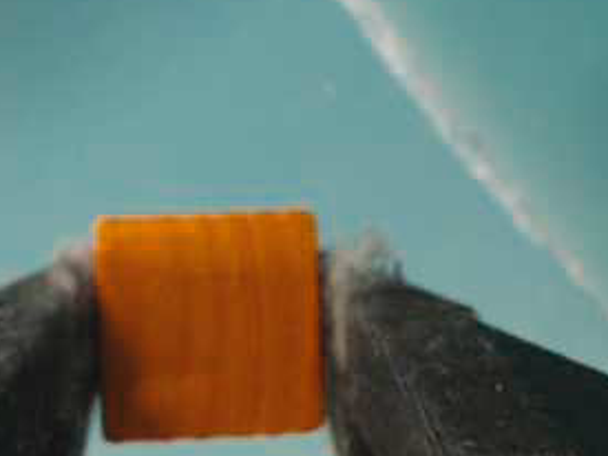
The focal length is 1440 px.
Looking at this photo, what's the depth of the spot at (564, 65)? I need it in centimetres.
approx. 30.5 centimetres
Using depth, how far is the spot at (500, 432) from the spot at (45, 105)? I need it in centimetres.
approx. 21.8 centimetres
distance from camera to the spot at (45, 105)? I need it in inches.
approx. 11.9 inches
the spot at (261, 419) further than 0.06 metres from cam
yes
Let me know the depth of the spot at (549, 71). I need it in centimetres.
approx. 30.6 centimetres
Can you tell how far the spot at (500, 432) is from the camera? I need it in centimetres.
approx. 10.0 centimetres
